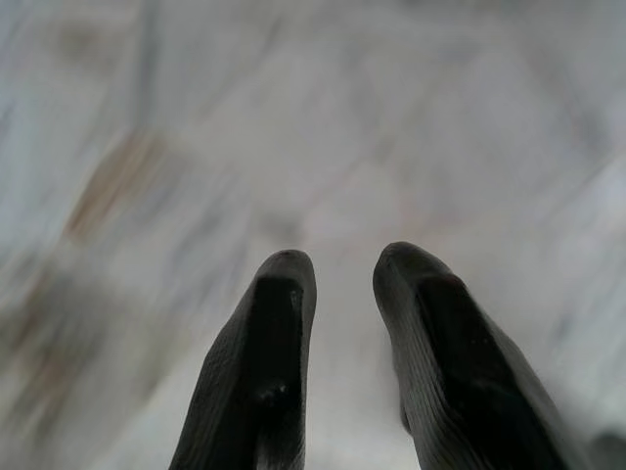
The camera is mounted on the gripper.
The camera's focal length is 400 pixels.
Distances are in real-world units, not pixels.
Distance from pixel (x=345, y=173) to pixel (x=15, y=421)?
85.8 centimetres.
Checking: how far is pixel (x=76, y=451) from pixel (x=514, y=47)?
124.2 centimetres.
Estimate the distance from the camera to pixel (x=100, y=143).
89.7 centimetres.
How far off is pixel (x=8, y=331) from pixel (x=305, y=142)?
75.4 centimetres.
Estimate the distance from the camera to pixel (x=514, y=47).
84.0 centimetres.
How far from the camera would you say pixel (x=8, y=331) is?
84.8 centimetres.
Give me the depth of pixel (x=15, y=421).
82.6 centimetres.
